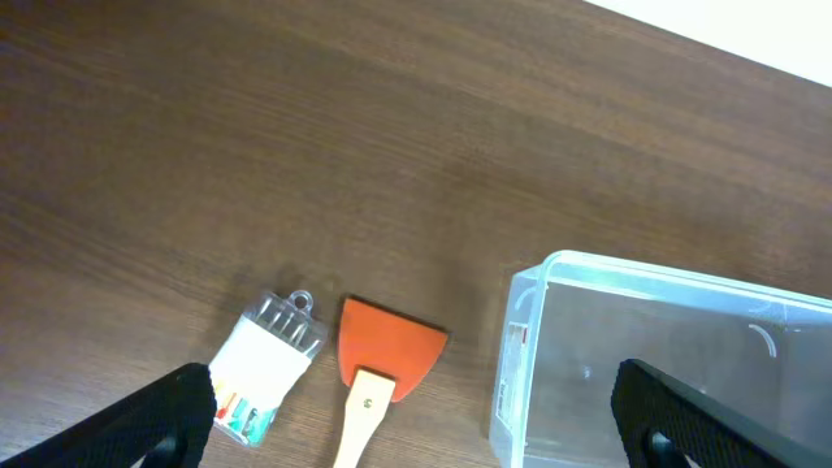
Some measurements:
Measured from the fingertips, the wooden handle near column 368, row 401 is twenty-eight centimetres away.
